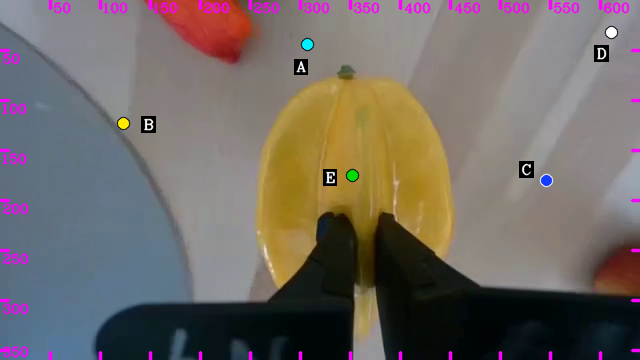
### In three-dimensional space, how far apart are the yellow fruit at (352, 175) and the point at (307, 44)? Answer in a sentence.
I get 3.6 inches.

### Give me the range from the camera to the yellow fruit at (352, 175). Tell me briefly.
4.0 inches or so.

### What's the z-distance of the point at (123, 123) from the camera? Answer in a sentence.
That's 6.9 inches.

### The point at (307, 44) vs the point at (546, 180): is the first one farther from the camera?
No

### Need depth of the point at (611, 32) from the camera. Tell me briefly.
Around 6.3 inches.

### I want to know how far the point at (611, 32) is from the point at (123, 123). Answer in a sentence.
I get 10.2 inches.

